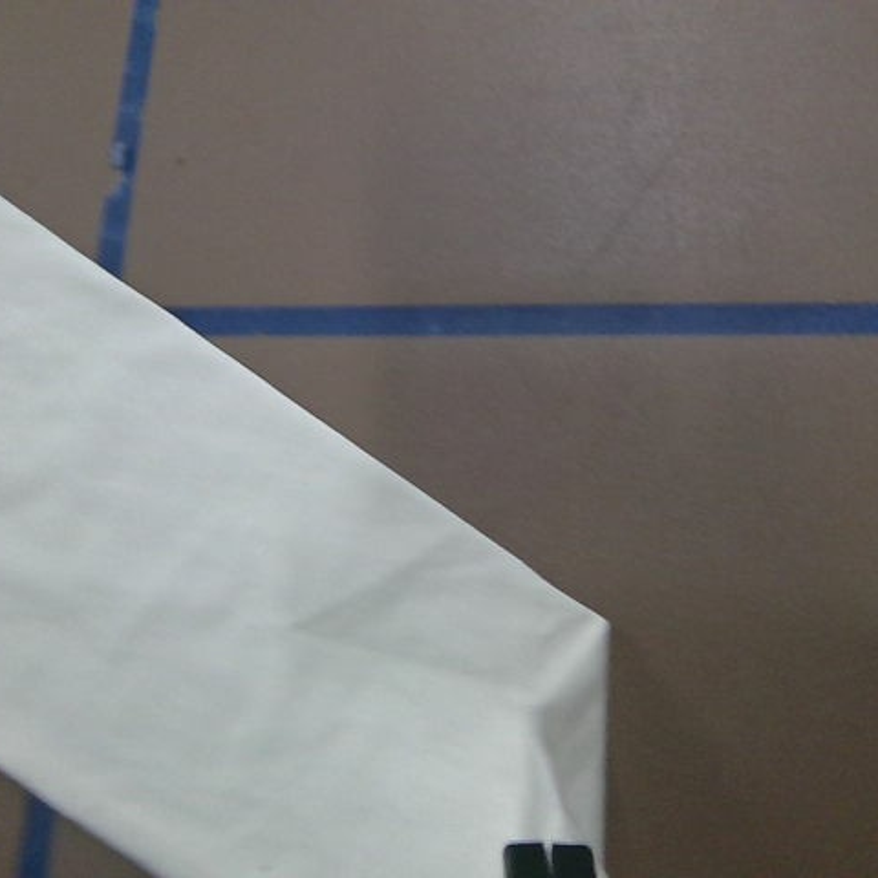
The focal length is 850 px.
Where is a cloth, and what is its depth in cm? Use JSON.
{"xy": [171, 602], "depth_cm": 25.5}
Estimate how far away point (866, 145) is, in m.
0.26
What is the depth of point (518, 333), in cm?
26.2
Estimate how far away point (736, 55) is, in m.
0.27
